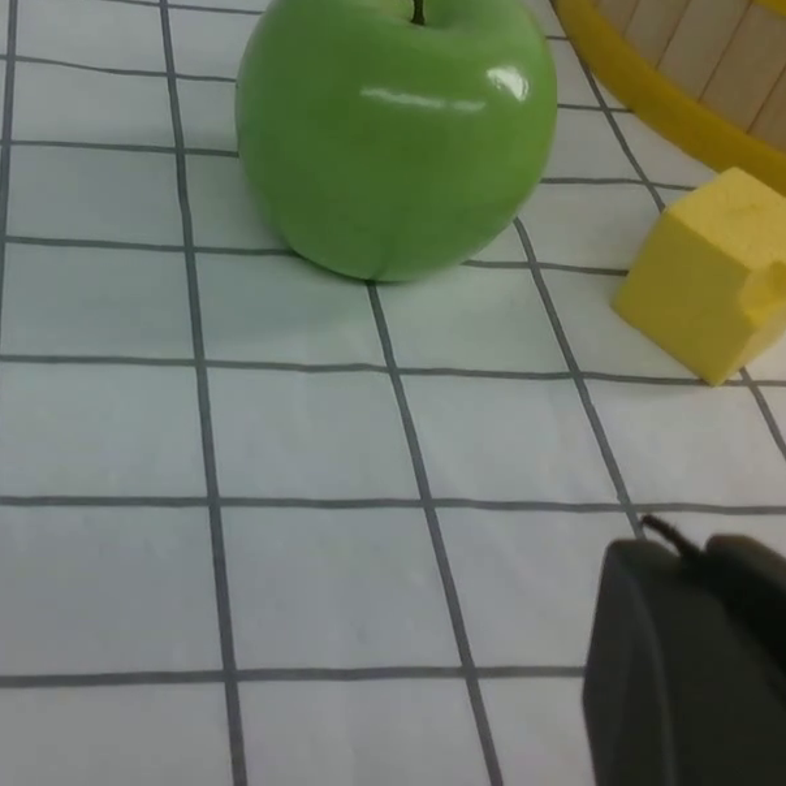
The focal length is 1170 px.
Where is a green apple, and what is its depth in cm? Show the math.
Location: (394, 85)
Endpoints: (239, 76), (546, 162)
Size in the image = √((546 − 239)² + (162 − 76)²) = 319 px
Actual size ≈ 7.6 cm
Distance from the camera = focal length × actual size ÷ size in the image = 1170 × 7.6 ÷ 319 = 27.9 cm
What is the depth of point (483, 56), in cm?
26.4
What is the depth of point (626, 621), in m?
0.106
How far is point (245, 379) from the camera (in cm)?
27.4
